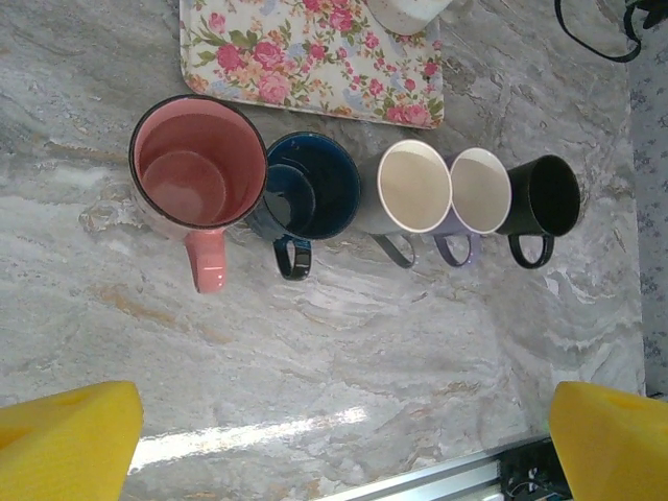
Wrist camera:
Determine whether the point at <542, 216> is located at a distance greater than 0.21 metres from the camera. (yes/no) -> Yes
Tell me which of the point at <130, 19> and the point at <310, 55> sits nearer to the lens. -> It looks like the point at <130, 19> is nearer.
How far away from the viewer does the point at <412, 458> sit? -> 0.464 metres.
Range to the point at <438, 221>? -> 0.366 metres from the camera.
